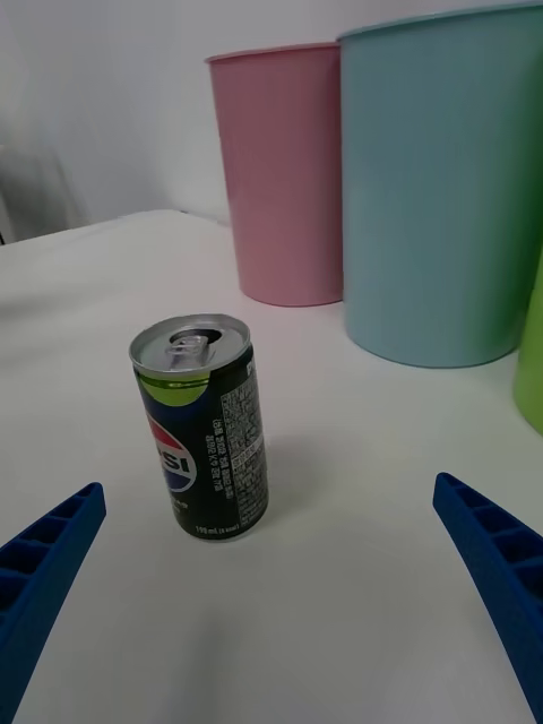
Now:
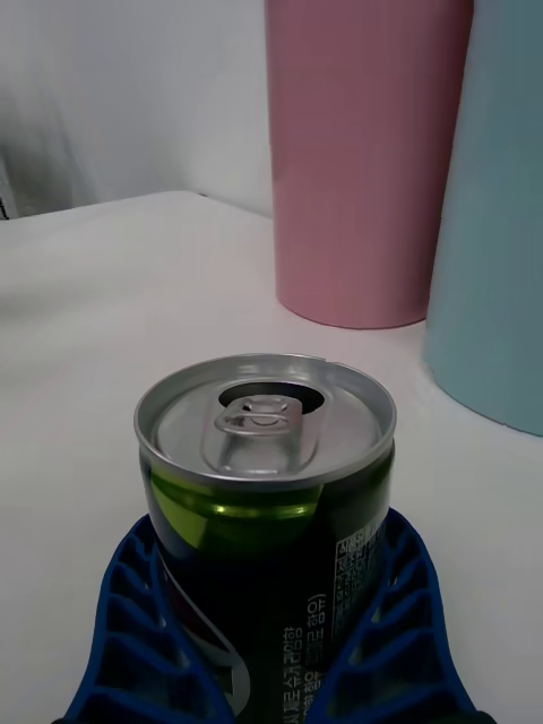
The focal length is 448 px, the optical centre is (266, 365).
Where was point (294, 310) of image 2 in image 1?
[251, 296]
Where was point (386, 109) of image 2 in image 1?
[298, 143]
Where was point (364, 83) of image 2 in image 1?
[281, 126]
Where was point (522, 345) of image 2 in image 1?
[393, 301]
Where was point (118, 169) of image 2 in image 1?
[108, 192]
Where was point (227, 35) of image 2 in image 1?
[196, 79]
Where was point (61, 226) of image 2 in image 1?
[62, 244]
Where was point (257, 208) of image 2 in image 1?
[229, 221]
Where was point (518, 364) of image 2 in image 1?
[393, 315]
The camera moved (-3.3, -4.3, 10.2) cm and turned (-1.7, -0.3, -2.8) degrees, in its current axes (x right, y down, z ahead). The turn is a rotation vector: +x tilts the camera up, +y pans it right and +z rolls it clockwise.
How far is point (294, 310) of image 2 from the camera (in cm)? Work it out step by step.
Match in image 1: (251, 296)
Lens distortion: small
Corrected for the turn = (251, 296) rotated by (1.7, 0.3, 2.8) degrees = (257, 282)
Disparity in x = 257 - 294 = -37 px
Pixels from centre = 257 - 266 = -9 px
Depth = (focal length × move right - pixels from centre × move ahead) / disparity = (448 × (-3.3) - (-9) × 10.2) / (-37) = (-1478.4 - (-91.8)) / (-37) = -1386.6 / (-37) = 37.5 cm
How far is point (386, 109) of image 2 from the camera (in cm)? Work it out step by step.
Match in image 1: (298, 143)
Lens distortion: small
Corrected for the turn = (298, 143) rotated by (1.7, 0.3, 2.8) degrees = (312, 128)
Disparity in x = 312 - 386 = -74 px
Pixels from centre = 312 - 266 = 46 px
Depth = (focal length × move right - pixels from centre × move ahead) / disparity = (448 × (-3.3) - 46 × 10.2) / (-74) = (-1478.4 - 469.2) / (-74) = -1947.6 / (-74) = 26.3 cm
